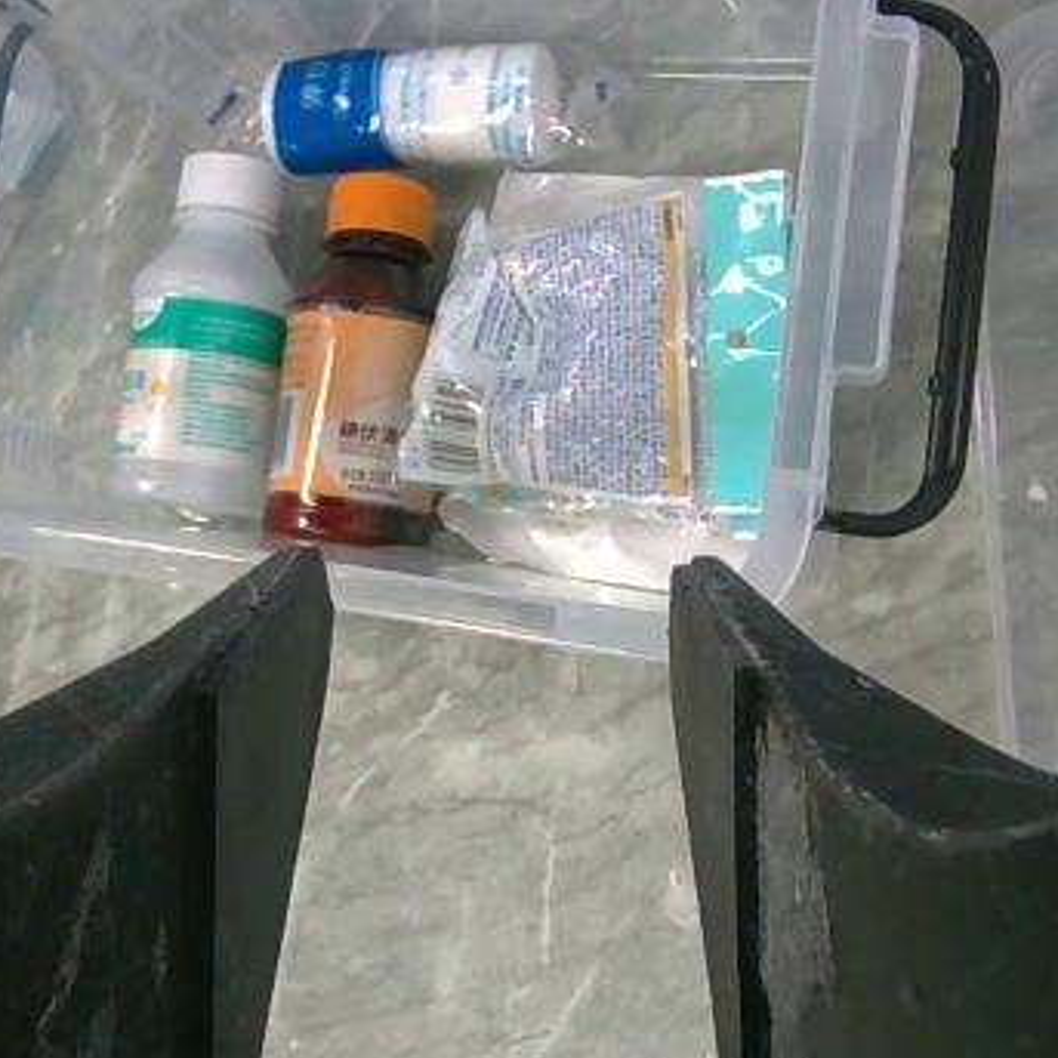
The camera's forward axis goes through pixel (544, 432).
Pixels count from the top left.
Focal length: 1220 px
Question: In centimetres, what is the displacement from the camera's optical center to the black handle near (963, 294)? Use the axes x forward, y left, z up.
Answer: (24.3, -8.4, 2.8)

